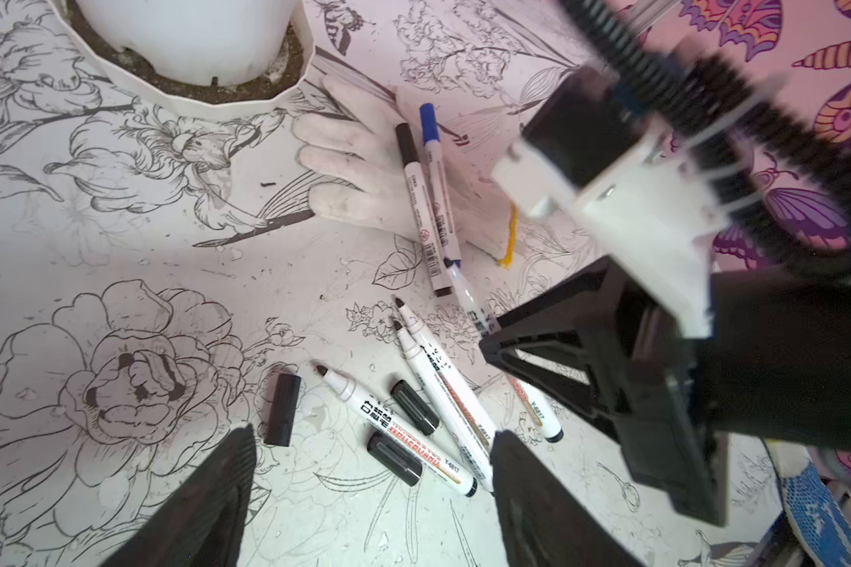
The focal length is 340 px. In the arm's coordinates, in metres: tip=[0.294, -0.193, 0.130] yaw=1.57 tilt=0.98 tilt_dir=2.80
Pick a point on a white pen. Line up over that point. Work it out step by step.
White pen: pixel (352, 393)
Where the gripper would land: (285, 436)
Gap right in the picture ≈ 0.037 m
Gap up in the picture ≈ 0.021 m
Picture right, in the arm's axes = (cos(yaw), sin(yaw)) = (cos(1.57), sin(1.57)) = (0.001, 1.000)
Picture up, in the arm's axes = (-sin(yaw), cos(yaw)) = (-1.000, 0.001)
Move = gap right × picture right + gap up × picture up = 0.037 × (0.001, 1.000) + 0.021 × (-1.000, 0.001) = (-0.021, 0.037) m
Target = tip + move = (0.294, -0.193) + (-0.021, 0.037) = (0.273, -0.156) m
Distance to move = √((-0.021)² + 0.037²) = 0.043 m
Already lined up (within 0.02 m)? 0.043 ≥ 0.02, so no
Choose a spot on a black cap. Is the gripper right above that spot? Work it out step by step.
Black cap: pixel (414, 406)
Where the gripper would land: (285, 436)
Gap right in the picture ≈ 0.081 m
Gap up in the picture ≈ 0.015 m
Picture right, in the arm's axes = (cos(yaw), sin(yaw)) = (cos(1.57), sin(1.57)) = (0.001, 1.000)
Picture up, in the arm's axes = (-sin(yaw), cos(yaw)) = (-1.000, 0.001)
Move = gap right × picture right + gap up × picture up = 0.081 × (0.001, 1.000) + 0.015 × (-1.000, 0.001) = (-0.015, 0.081) m
Target = tip + move = (0.294, -0.193) + (-0.015, 0.081) = (0.279, -0.112) m
Distance to move = √((-0.015)² + 0.081²) = 0.082 m
Lined up (within 0.02 m)? 0.082 ≥ 0.02, so no
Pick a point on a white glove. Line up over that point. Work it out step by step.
White glove: pixel (376, 206)
Where the gripper would land: (285, 436)
Gap right in the picture ≈ 0.055 m
Gap up in the picture ≈ 0.149 m
Picture right, in the arm's axes = (cos(yaw), sin(yaw)) = (cos(1.57), sin(1.57)) = (0.001, 1.000)
Picture up, in the arm's axes = (-sin(yaw), cos(yaw)) = (-1.000, 0.001)
Move = gap right × picture right + gap up × picture up = 0.055 × (0.001, 1.000) + 0.149 × (-1.000, 0.001) = (-0.149, 0.055) m
Target = tip + move = (0.294, -0.193) + (-0.149, 0.055) = (0.145, -0.138) m
Distance to move = √((-0.149)² + 0.055²) = 0.159 m
Already lined up (within 0.02 m)? 0.159 ≥ 0.02, so no
